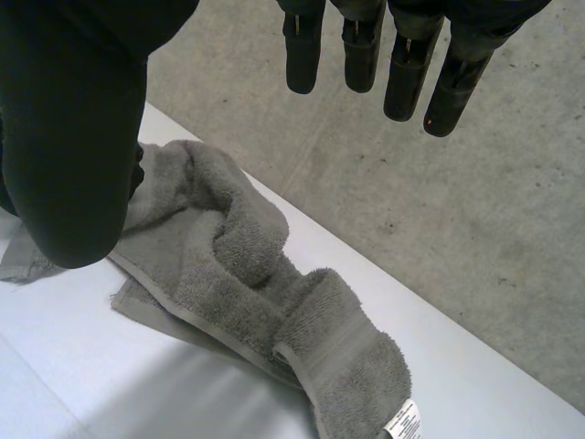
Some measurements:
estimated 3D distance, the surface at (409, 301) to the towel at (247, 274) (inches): 14.9
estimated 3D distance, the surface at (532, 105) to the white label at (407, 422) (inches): 19.8
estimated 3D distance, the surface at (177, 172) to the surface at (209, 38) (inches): 17.8
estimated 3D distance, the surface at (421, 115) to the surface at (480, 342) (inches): 15.8
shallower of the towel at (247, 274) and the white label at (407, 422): white label
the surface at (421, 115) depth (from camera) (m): 0.609
